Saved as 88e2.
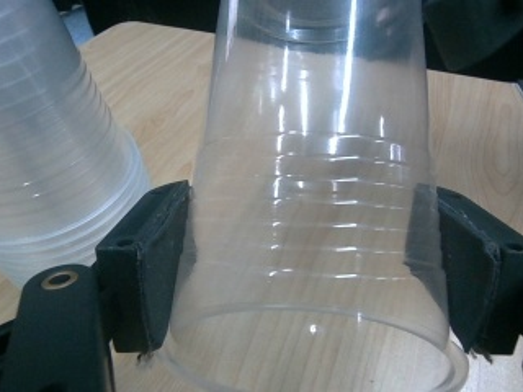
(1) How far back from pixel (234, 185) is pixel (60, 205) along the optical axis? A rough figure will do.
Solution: 5 centimeters
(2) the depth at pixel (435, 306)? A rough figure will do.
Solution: 6 centimeters
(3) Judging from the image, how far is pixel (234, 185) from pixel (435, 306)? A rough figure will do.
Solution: 4 centimeters
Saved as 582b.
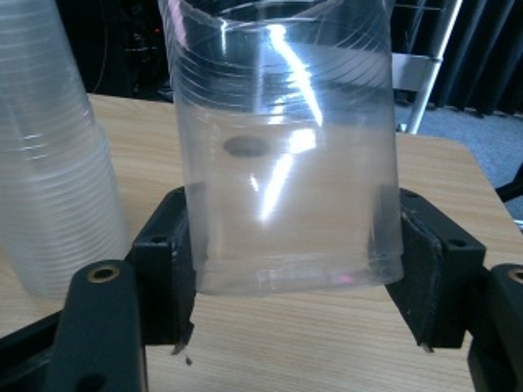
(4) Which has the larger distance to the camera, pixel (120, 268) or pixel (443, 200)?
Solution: Pixel (443, 200)
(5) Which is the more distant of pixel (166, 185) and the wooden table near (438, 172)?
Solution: The wooden table near (438, 172)
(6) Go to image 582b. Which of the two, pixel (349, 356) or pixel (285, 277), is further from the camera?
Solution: Pixel (349, 356)
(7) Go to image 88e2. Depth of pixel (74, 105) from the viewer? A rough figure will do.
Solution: 12 centimeters
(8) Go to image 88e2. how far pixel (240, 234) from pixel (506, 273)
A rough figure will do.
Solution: 4 centimeters
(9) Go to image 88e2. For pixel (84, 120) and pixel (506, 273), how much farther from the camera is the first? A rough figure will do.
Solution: 7 centimeters
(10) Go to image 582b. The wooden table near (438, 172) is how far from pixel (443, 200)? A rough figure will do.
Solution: 5 centimeters
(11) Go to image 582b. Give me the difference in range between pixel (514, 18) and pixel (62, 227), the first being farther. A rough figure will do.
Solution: 159 centimeters
